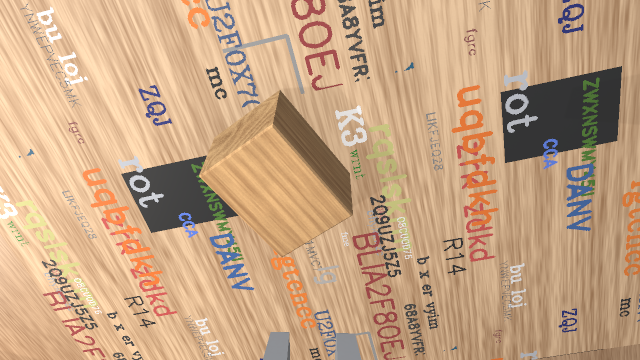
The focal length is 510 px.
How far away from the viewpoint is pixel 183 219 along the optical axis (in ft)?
1.055

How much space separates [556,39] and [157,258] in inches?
10.59

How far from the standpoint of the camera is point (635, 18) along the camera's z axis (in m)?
0.255

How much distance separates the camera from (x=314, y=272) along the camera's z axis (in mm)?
343

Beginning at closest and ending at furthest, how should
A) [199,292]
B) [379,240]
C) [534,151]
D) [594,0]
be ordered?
[594,0]
[534,151]
[379,240]
[199,292]

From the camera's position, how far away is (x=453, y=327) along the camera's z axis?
369 millimetres

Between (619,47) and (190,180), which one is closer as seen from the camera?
(619,47)

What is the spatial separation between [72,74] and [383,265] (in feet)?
0.711

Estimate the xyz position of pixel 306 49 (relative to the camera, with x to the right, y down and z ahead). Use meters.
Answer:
(-0.007, -0.067, 0.265)

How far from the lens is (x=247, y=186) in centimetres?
25.6

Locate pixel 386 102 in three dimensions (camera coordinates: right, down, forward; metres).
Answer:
(0.036, -0.042, 0.279)

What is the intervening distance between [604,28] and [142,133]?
0.250 m

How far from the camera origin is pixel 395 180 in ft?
1.001

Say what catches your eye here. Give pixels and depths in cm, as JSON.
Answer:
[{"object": "block", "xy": [279, 175], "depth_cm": 25.2}]

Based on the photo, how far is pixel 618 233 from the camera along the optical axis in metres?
0.324

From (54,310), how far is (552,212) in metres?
0.342

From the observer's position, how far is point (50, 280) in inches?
13.74

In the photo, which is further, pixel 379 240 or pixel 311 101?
pixel 379 240
